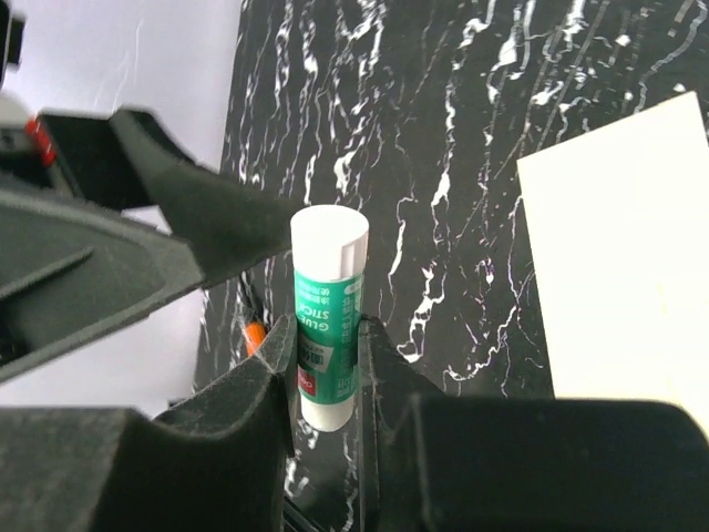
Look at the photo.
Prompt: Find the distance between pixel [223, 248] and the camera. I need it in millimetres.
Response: About 233 millimetres

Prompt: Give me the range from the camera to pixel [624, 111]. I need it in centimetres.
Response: About 29.2 centimetres

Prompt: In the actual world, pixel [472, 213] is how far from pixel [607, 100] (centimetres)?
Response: About 11.6 centimetres

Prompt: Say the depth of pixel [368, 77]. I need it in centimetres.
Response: About 45.8 centimetres

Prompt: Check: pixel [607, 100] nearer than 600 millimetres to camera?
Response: Yes

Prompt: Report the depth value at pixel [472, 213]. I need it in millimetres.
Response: About 368 millimetres

